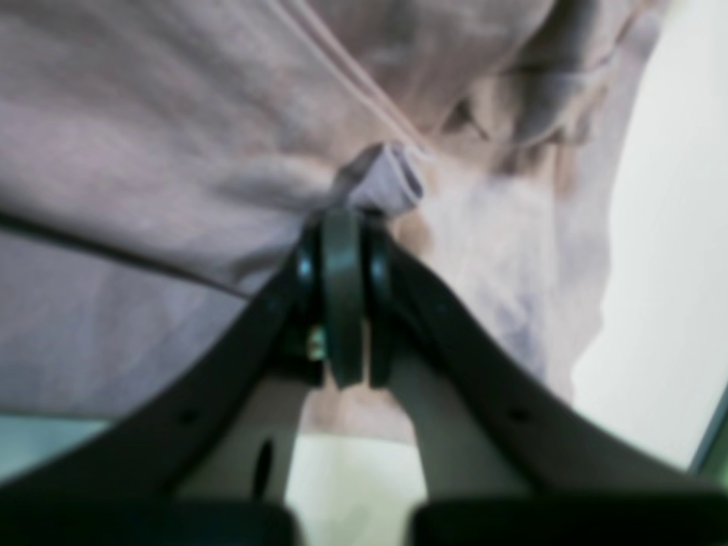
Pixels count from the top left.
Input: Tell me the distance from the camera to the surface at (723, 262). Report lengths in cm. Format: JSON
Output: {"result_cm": 15.4}
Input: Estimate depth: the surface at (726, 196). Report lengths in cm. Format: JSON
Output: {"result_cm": 14.7}
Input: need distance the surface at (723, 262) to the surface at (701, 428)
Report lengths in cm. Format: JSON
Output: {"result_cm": 7.3}
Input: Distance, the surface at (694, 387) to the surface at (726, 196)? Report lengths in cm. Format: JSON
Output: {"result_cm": 7.5}
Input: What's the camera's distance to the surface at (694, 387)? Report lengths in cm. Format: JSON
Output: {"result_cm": 16.6}
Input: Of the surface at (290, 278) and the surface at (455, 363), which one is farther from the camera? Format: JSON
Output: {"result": "surface at (290, 278)"}
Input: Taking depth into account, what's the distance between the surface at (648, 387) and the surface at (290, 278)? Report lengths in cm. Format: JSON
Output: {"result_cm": 14.8}
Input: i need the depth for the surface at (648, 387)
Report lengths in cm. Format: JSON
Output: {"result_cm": 15.9}
